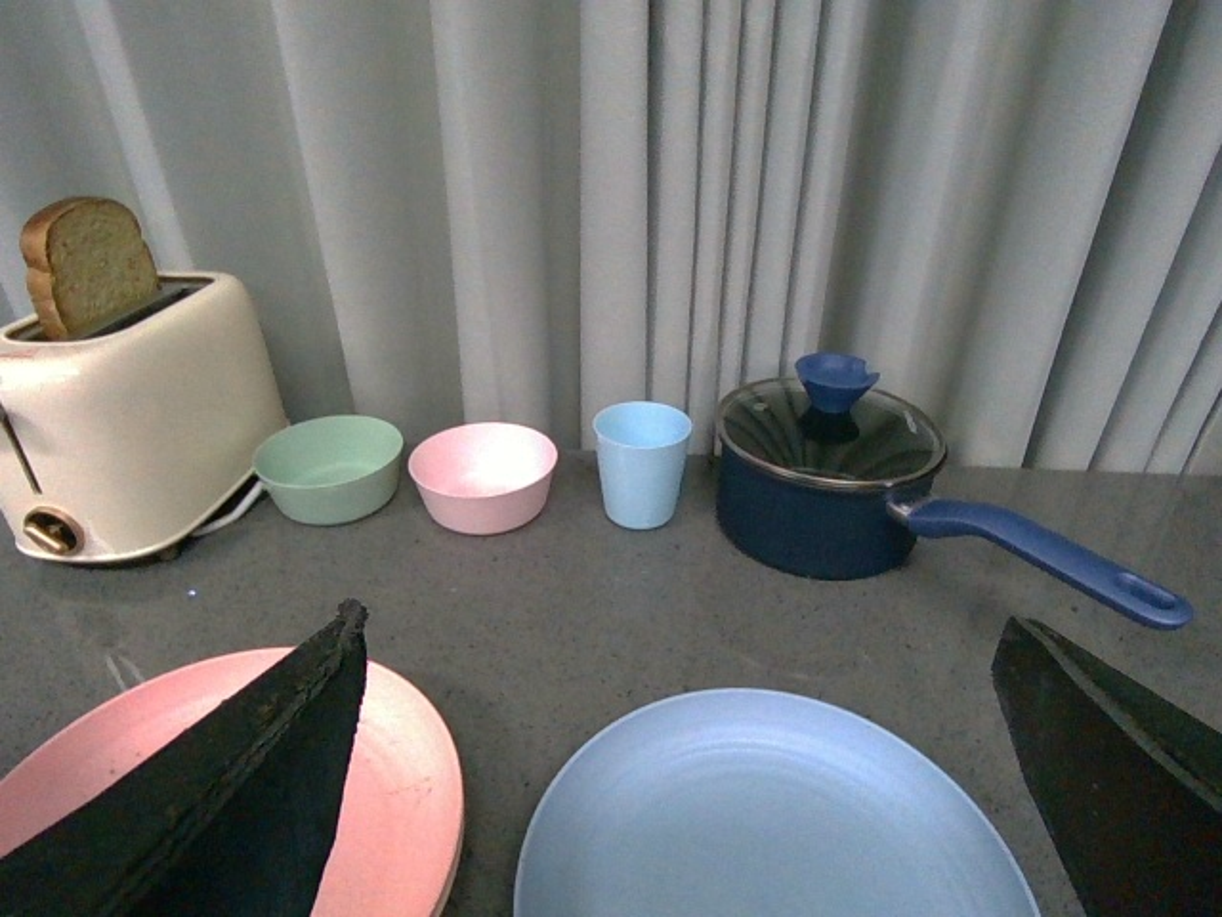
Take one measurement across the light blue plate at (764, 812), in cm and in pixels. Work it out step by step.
Physical size ≈ 20.8 cm
Edges: (539, 802), (974, 802)
Apparent size = 974 - 539 = 435 px
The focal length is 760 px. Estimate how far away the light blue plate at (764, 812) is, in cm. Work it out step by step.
Distance = focal length · physical size / apparent size = 760 · 20.8 / 435 = 36.3 cm
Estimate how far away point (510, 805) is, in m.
0.388
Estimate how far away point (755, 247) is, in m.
0.606
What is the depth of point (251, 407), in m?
0.634
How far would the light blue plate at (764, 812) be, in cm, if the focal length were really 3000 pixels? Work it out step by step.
Distance = focal length · physical size / apparent size = 3000 · 20.8 / 435 = 143.4 cm
